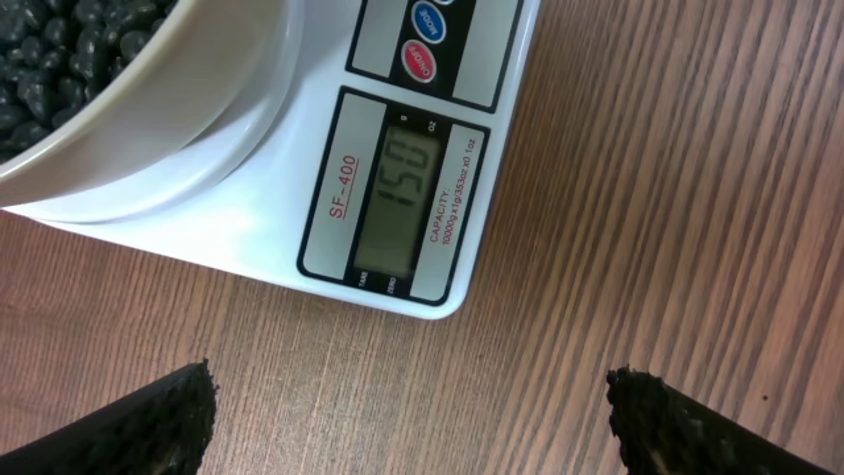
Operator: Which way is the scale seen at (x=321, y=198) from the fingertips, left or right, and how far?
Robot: It's 1.4 inches left.
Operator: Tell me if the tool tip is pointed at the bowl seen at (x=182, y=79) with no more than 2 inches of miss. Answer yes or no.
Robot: No
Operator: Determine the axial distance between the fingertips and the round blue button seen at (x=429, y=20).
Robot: 3.9 inches in the pointing direction.
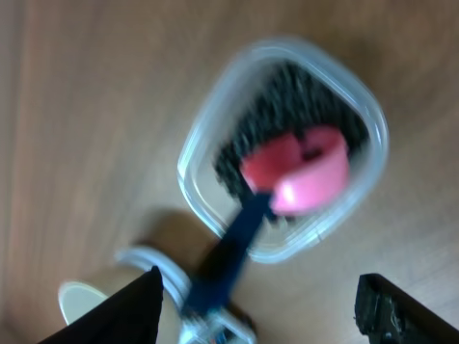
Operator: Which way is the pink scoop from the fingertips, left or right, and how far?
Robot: It's 0.9 inches right.
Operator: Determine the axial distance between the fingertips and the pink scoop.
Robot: 4.9 inches in the pointing direction.
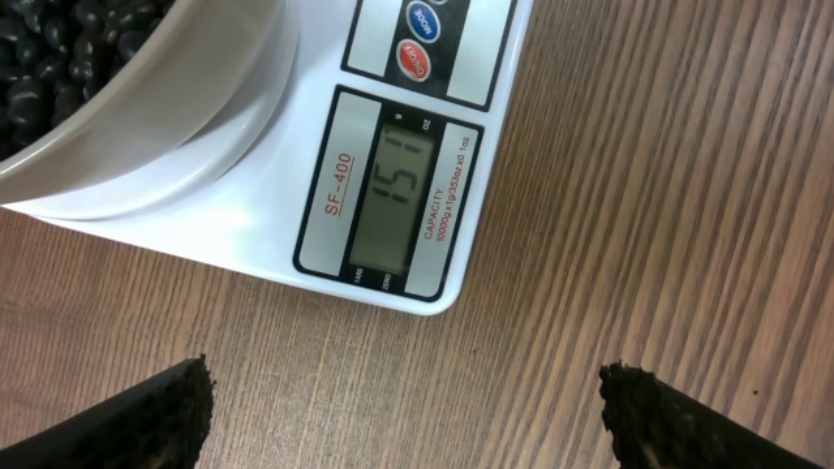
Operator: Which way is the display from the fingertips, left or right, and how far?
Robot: It's 0.3 inches left.
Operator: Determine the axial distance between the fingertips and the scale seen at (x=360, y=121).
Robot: 3.2 inches in the pointing direction.
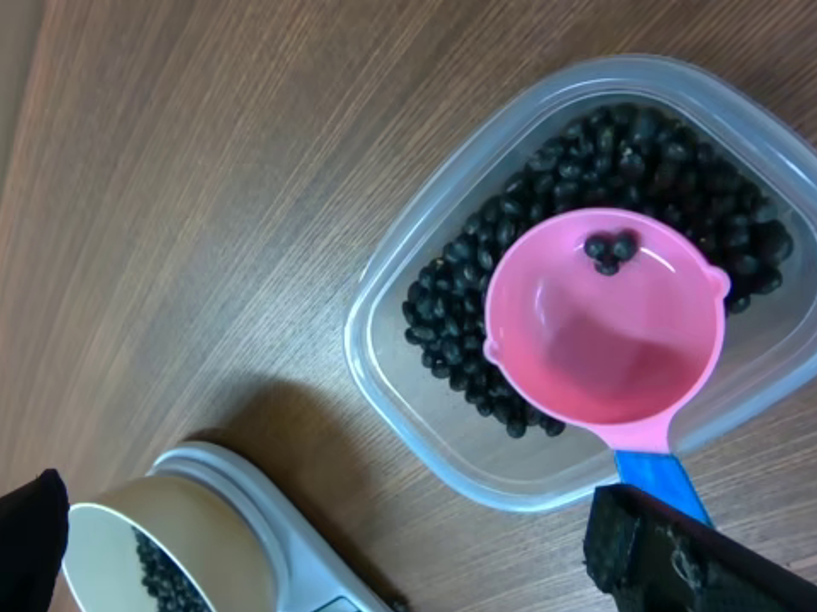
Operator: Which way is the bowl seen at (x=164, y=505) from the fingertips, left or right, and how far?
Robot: It's 4.2 inches left.
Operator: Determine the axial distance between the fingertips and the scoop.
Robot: 4.4 inches in the pointing direction.
